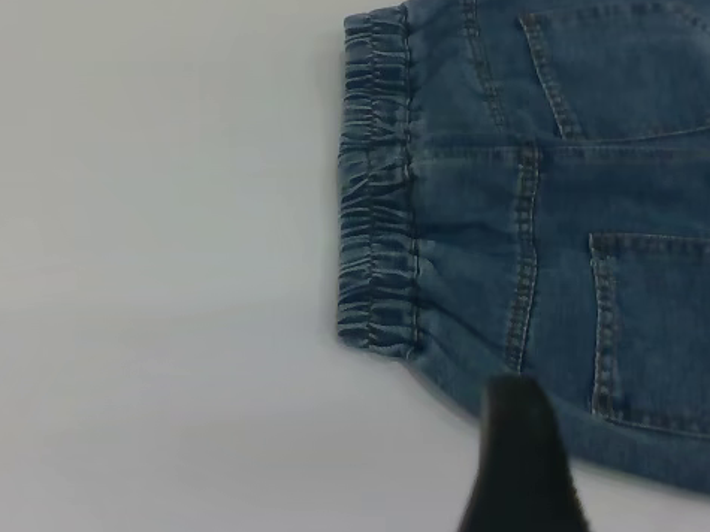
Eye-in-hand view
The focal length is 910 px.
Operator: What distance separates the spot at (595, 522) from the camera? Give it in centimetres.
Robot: 45.1 centimetres.
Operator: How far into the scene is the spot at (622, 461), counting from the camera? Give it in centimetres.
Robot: 45.7 centimetres.
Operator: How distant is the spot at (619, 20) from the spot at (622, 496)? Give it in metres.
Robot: 0.330 metres.
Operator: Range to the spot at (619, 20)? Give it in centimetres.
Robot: 62.2 centimetres.
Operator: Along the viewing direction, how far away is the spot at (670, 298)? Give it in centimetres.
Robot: 49.5 centimetres.
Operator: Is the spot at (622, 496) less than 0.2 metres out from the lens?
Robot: Nope.
